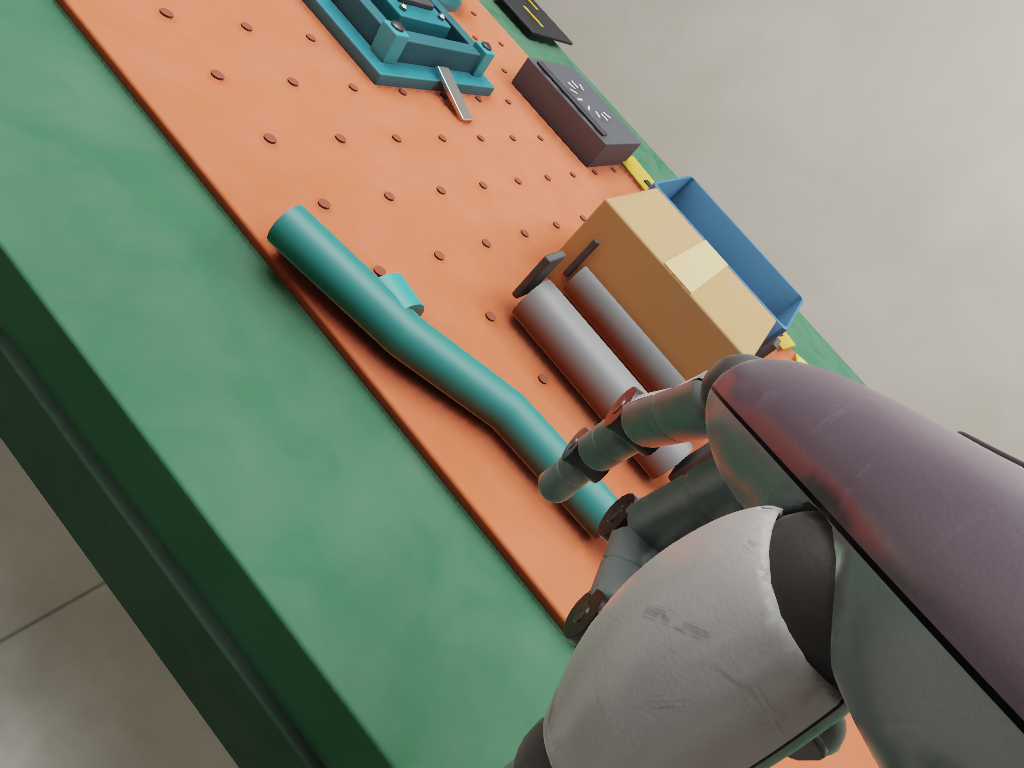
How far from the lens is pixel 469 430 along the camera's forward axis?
1.091 feet

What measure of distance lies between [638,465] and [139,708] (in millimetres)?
749

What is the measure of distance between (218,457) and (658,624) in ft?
0.719

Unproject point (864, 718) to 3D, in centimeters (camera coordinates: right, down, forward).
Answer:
(3.7, 3.5, 6.2)

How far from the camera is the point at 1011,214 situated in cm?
160.1

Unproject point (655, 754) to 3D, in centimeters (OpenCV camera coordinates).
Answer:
(1.9, 5.0, 8.0)

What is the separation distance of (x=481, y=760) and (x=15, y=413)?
26.9 cm

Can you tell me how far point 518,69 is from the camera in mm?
757

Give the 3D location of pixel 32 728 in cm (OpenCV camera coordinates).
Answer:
(-55.6, 40.0, 68.9)

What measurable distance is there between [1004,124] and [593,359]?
5.945 feet

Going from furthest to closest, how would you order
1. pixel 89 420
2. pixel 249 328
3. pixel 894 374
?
pixel 894 374 → pixel 249 328 → pixel 89 420

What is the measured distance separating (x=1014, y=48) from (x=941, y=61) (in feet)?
0.491

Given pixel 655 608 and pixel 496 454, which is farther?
pixel 496 454

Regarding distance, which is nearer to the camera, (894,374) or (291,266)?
(291,266)

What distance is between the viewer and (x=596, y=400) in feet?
1.310

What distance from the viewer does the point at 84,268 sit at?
10.23 inches

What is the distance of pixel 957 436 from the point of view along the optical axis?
0.081 metres

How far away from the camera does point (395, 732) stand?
0.227m

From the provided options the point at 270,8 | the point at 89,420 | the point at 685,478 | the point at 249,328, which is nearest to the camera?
the point at 685,478

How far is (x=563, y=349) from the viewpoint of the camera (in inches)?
15.72

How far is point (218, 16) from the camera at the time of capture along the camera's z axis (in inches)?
16.53

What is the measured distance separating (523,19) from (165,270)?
80.0 centimetres

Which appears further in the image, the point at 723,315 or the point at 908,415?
the point at 723,315
